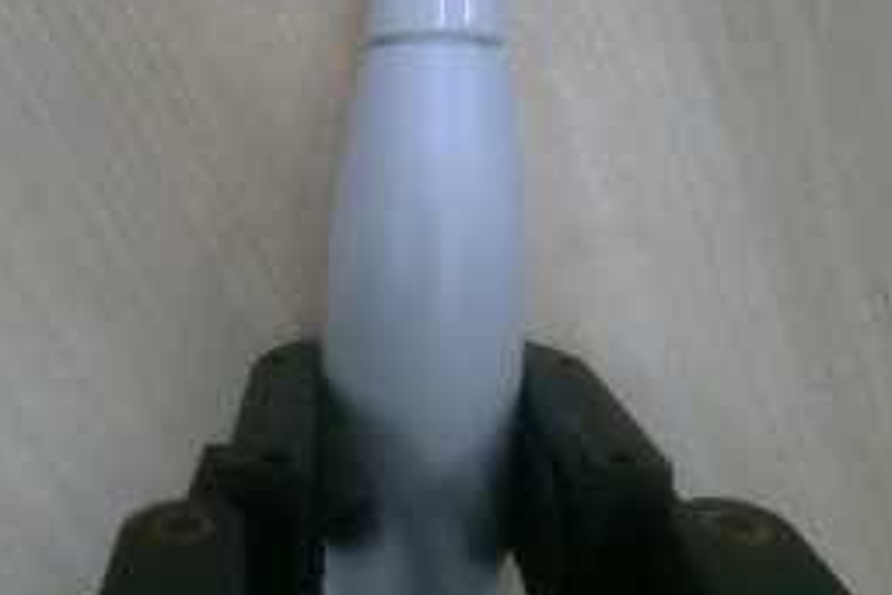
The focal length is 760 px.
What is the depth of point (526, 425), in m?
0.085
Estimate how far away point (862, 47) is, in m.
0.100
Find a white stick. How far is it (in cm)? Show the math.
Location: (421, 334)
Endpoints: (326, 349), (519, 350)
Size in the image = √((519 - 326)² + (350 - 349)²) = 193 px
True size ≈ 2.1 cm
Distance = focal length · true size / size in the image = 760 · 2.1 / 193 = 8.3 cm
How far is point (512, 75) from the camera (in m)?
0.101
